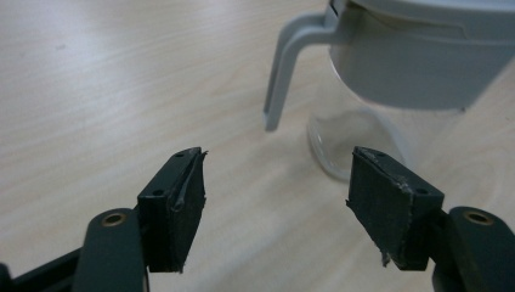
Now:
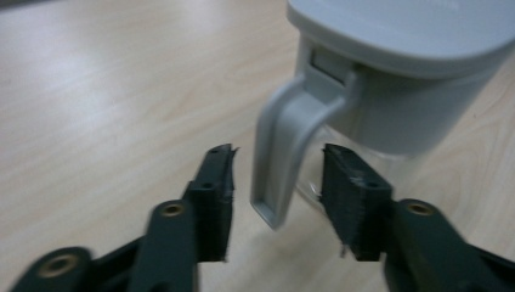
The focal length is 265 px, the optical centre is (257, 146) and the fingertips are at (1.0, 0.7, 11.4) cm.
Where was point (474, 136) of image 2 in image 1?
[506, 137]
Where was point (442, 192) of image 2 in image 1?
[476, 181]
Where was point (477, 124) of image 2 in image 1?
[509, 126]
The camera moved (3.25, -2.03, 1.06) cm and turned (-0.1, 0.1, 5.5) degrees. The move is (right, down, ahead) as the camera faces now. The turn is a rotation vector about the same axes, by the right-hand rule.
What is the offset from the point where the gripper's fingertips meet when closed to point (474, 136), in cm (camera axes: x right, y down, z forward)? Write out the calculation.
In image 1: (506, 137)
Lens distortion: small
Corrected for the turn = (506, 137) rotated by (0.1, -0.1, -5.5) degrees = (503, 113)
Disparity in x = 503 − 474 = 29 px
Pixels from centre = 503 − 257 = 246 px
Depth = (focal length × move right − pixels from centre × move ahead) ÷ disparity = (265 × 3.25 − 246 × 1.06) ÷ 29 = (861.25 − 260.76) ÷ 29 = 600.49 ÷ 29 = 20.7 cm
Right of the camera ≈ 17.1 cm
Down from the camera ≈ -0.7 cm
Offset = (right, down, depth) − fingertips = (17.1, -0.7, 20.7) − (1.0, 0.7, 11.4) = (16.1, -1.4, 9.3) cm
Between the fingers? no
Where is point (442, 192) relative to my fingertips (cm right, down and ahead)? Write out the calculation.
In image 1: (476, 181)
Lens distortion: small
Corrected for the turn = (476, 181) rotated by (0.1, -0.1, -5.5) degrees = (478, 159)
Disparity in x = 478 − 442 = 36 px
Pixels from centre = 478 − 257 = 221 px
Depth = (focal length × move right − pixels from centre × move ahead) ÷ disparity = (265 × 3.25 − 221 × 1.06) ÷ 36 = (861.25 − 234.26) ÷ 36 = 626.99 ÷ 36 = 17.4 cm
Right of the camera ≈ 12.3 cm
Down from the camera ≈ 3.1 cm
Offset = (right, down, depth) − fingertips = (12.3, 3.1, 17.4) − (1.0, 0.7, 11.4) = (11.3, 2.4, 6.0) cm
Between the fingers? no
